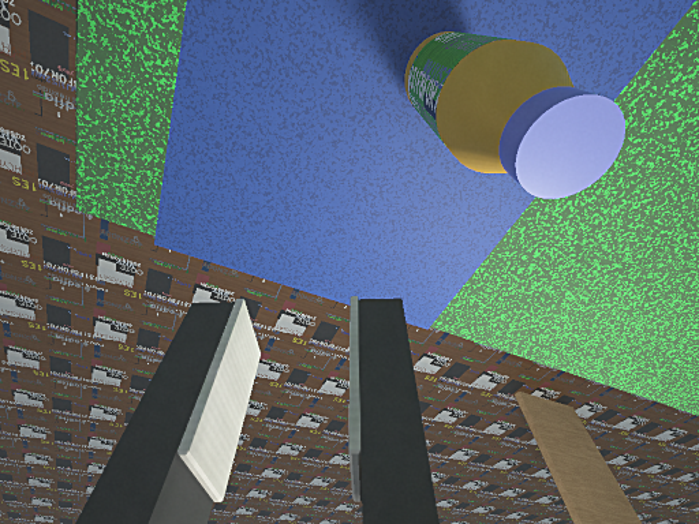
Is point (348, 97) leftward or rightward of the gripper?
right
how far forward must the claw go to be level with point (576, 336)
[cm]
18 centimetres
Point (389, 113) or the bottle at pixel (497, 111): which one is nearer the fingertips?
the bottle at pixel (497, 111)
